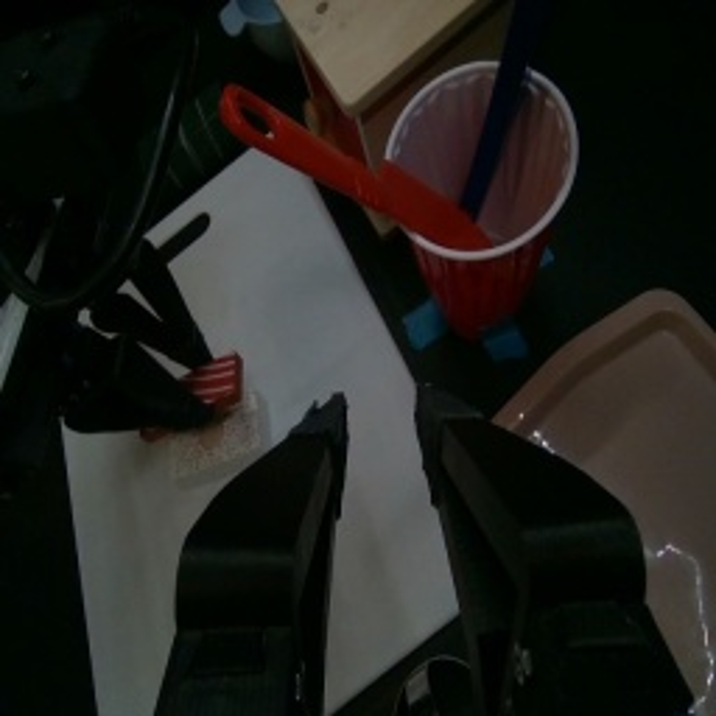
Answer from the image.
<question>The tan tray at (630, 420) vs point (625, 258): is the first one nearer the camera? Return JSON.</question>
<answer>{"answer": true}</answer>
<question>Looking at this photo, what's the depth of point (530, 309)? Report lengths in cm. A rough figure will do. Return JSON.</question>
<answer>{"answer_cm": 32}</answer>
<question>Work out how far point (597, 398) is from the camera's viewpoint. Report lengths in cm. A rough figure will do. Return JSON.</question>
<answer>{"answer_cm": 28}</answer>
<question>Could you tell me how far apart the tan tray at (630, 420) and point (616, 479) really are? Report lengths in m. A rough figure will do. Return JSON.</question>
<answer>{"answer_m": 0.03}</answer>
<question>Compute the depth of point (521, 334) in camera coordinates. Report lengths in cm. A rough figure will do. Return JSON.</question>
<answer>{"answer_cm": 31}</answer>
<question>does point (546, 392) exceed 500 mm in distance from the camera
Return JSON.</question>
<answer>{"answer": false}</answer>
